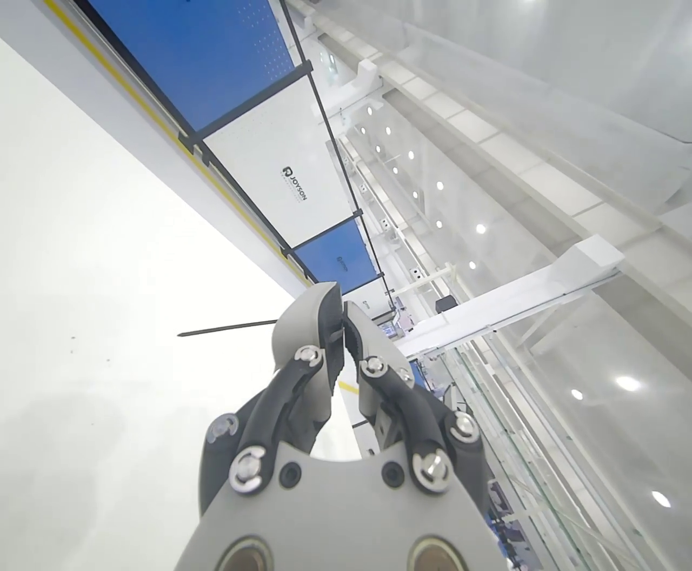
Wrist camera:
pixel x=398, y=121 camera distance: 17 ft.
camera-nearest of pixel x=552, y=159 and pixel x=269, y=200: Pixel x=269, y=200.
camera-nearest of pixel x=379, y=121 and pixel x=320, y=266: Pixel x=320, y=266.
